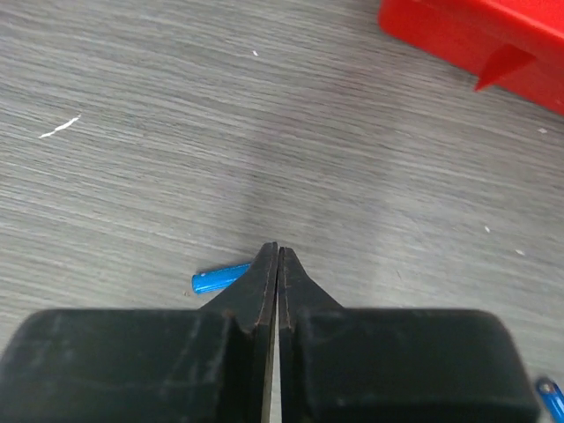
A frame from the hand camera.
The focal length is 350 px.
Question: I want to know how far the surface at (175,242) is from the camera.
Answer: around 18.6 cm

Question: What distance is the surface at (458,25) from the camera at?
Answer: around 13.3 cm

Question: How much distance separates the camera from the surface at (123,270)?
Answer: around 18.8 cm

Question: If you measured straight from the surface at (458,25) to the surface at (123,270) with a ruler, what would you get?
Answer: around 19.6 cm

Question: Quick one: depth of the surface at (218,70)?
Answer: around 17.9 cm

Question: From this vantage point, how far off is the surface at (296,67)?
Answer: around 17.7 cm

